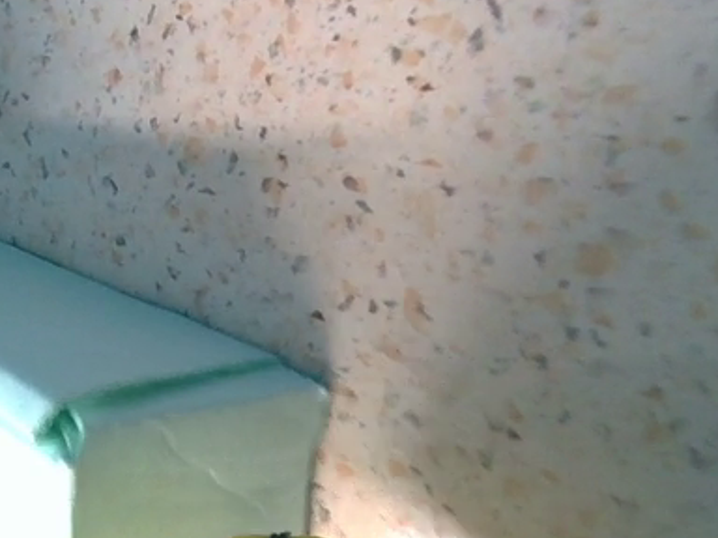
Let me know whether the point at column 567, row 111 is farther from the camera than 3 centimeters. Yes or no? yes
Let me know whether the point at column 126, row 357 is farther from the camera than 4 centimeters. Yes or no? yes
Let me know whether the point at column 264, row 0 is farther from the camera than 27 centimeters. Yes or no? no
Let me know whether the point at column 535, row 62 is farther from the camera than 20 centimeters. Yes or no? no
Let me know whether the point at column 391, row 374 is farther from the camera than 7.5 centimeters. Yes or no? yes
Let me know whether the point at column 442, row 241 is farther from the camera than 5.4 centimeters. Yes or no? yes
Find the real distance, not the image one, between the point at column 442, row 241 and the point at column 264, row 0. 4.6 centimeters
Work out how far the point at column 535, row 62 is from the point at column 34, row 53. 10.3 centimeters
